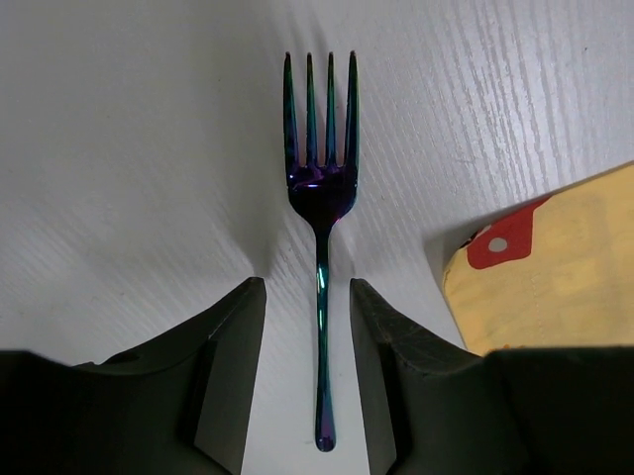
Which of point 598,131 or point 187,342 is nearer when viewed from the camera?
point 187,342

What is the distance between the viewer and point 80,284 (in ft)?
0.527

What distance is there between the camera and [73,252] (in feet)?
0.497

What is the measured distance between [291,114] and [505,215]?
0.269 feet

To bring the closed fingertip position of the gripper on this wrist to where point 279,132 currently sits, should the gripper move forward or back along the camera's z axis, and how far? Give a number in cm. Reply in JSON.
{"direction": "back", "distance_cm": 2.7}

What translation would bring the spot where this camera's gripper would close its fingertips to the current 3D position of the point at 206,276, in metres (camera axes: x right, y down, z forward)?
(-0.040, -0.003, 0.007)

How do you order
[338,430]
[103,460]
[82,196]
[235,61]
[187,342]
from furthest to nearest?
[338,430]
[82,196]
[235,61]
[187,342]
[103,460]

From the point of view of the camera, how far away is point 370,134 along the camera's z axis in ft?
0.400

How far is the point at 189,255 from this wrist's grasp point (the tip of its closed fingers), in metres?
0.046

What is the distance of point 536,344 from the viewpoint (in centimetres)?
17.1

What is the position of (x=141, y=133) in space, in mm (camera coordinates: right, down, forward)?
(-57, -35, 124)

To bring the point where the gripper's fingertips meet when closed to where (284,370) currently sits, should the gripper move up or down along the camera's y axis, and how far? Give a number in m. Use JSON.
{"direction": "down", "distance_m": 0.045}

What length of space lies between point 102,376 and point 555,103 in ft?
0.433

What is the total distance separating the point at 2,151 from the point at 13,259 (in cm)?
4.8

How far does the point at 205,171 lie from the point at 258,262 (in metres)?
0.041

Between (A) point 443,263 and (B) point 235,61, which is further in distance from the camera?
(A) point 443,263

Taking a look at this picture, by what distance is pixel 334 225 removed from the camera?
0.461 feet

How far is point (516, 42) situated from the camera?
106 mm

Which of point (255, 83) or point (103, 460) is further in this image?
point (255, 83)

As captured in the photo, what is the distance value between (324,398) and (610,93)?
6.66 inches

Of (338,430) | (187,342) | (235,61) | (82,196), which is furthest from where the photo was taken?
(338,430)

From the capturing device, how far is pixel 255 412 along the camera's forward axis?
207mm

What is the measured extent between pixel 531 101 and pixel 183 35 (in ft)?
0.338

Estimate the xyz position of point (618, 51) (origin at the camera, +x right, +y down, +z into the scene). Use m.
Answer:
(0.083, -0.053, 0.107)

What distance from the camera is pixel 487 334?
0.555 feet

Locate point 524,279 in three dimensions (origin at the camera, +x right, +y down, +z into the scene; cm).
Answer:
(8.0, 1.4, 15.1)

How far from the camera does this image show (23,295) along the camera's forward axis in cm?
16.5
